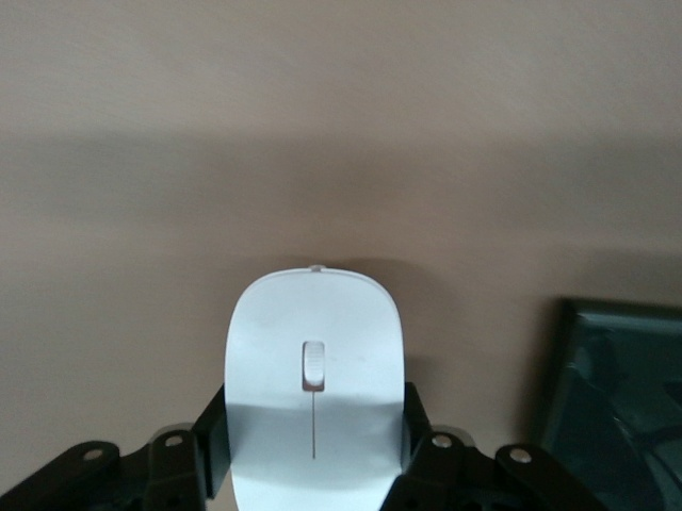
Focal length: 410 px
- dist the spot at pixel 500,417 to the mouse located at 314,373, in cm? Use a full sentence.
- The vector from the spot at pixel 500,417 to the mouse located at 314,373 has a length of 8 cm.
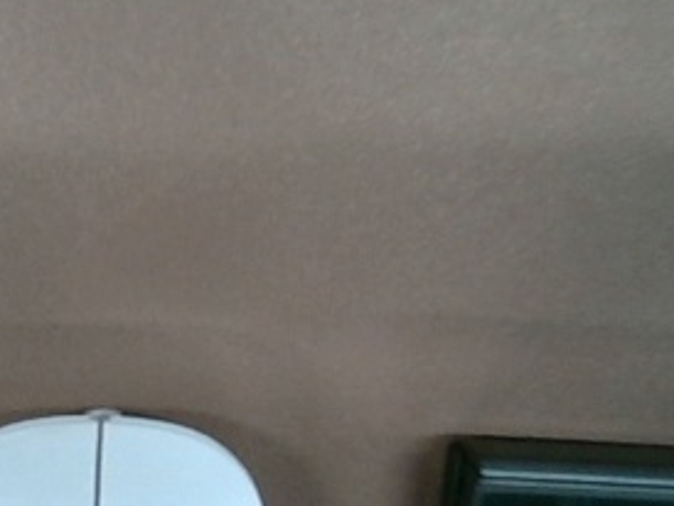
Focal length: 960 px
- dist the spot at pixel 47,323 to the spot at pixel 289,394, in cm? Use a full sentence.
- The vector from the spot at pixel 47,323 to the spot at pixel 289,394 has a length of 4 cm.
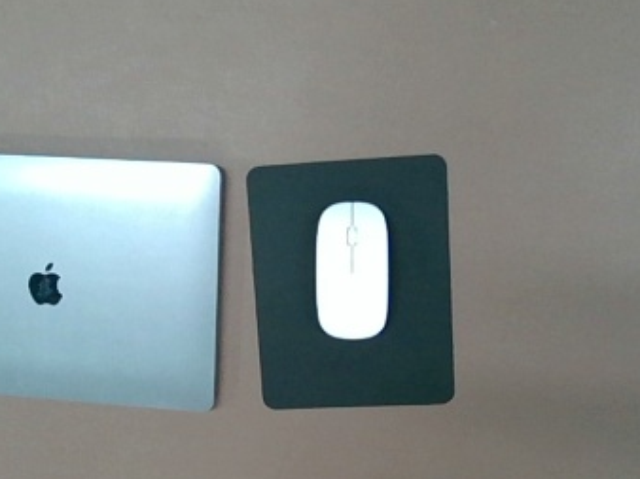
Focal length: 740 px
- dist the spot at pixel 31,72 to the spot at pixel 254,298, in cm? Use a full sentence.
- The vector from the spot at pixel 31,72 to the spot at pixel 254,298 has a length of 27 cm.
